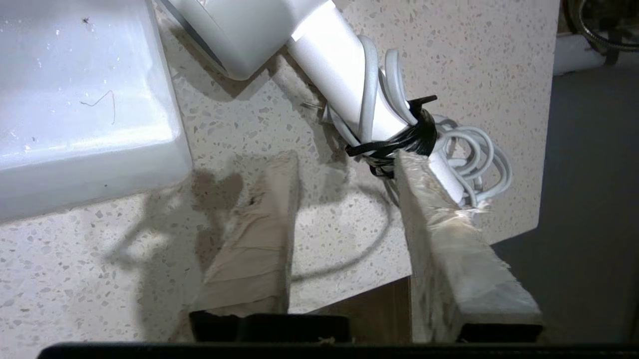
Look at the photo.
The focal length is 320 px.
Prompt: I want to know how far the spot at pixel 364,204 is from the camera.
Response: 25.1 centimetres.

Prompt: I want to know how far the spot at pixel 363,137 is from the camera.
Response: 19.1 centimetres.

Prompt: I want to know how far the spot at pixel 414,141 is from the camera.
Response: 18.6 centimetres.

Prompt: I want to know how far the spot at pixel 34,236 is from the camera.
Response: 17.6 centimetres.

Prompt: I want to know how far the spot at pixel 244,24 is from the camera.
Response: 14.3 centimetres.

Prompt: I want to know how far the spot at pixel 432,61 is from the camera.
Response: 25.7 centimetres.

